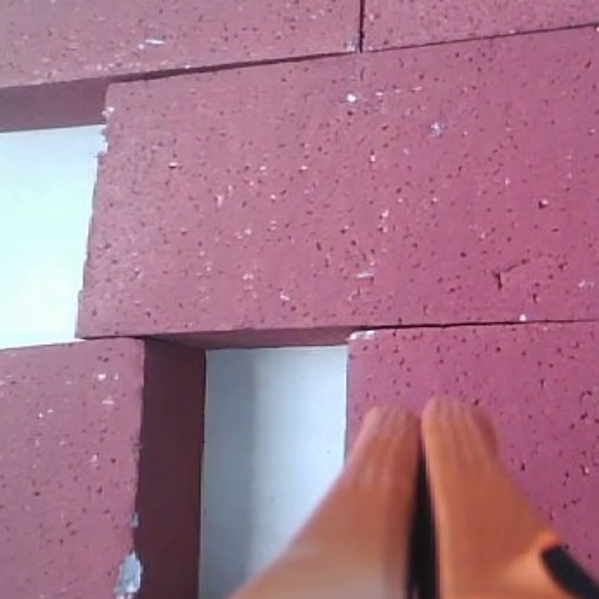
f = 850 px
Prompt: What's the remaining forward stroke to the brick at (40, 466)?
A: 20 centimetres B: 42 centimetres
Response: A: 20 centimetres

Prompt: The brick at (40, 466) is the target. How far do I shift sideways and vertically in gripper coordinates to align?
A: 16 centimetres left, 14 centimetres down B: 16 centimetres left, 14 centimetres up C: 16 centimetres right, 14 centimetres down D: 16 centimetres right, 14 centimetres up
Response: A: 16 centimetres left, 14 centimetres down

